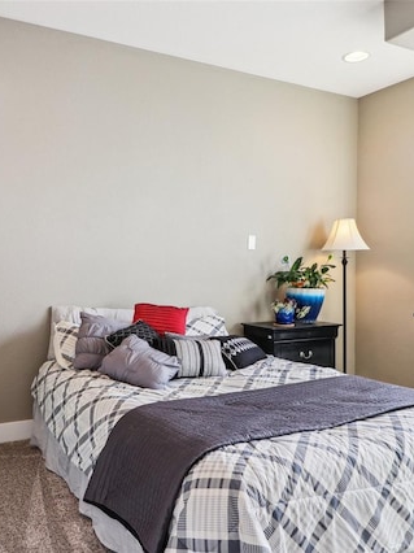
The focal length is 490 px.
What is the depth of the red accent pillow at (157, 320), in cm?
311.8
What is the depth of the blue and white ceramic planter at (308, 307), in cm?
383.0
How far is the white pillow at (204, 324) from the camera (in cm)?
338.1
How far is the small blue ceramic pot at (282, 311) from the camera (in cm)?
373.0
